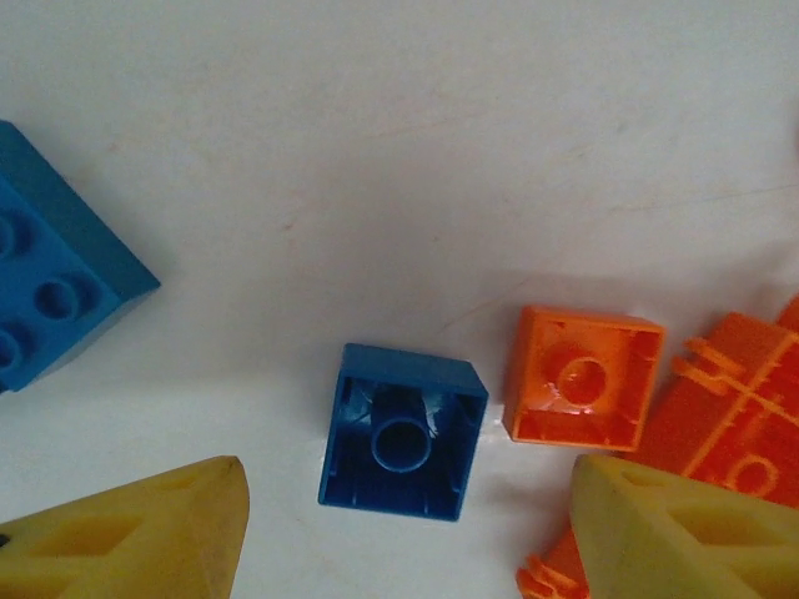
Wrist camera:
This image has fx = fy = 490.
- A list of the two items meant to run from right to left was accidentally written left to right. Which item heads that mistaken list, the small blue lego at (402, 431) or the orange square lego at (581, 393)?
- The small blue lego
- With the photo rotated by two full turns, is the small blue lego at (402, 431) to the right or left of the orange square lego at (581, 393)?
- Left
